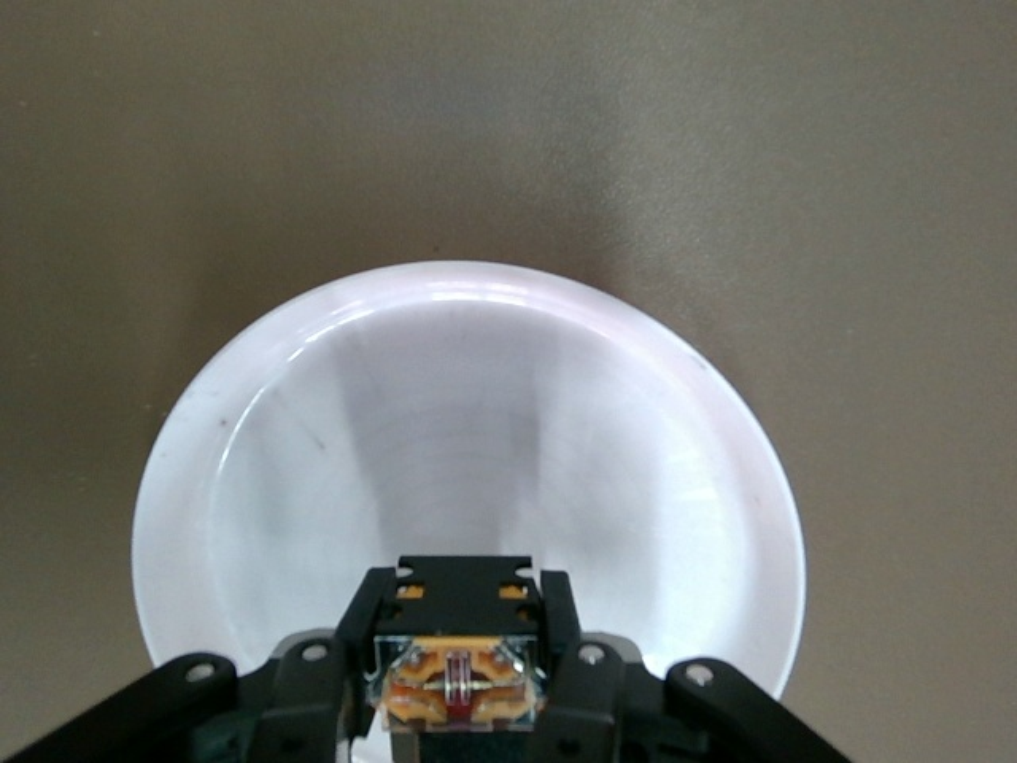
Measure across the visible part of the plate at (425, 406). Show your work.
Physical size ≈ 17.1 cm
Edges: (149, 457), (787, 486)
Size in pixels = sqrt((787 - 149)^2 + (486 - 457)^2) = 639 px
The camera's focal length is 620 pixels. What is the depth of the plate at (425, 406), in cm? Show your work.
Depth = focal length * physical size / size in pixels = 620 * 17.1 / 639 = 16.6 cm
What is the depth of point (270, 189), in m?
0.166
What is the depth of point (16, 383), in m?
0.182
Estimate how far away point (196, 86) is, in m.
0.161
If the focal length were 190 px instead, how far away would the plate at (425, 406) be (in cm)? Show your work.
Depth = focal length * physical size / size in pixels = 190 * 17.1 / 639 = 5.1 cm
